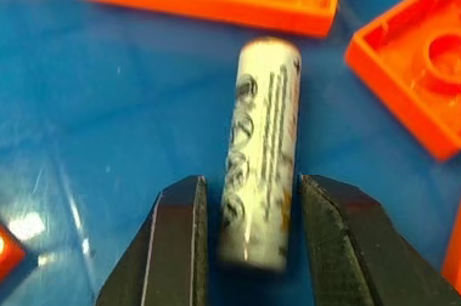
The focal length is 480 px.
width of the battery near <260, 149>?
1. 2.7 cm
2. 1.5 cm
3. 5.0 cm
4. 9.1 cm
2
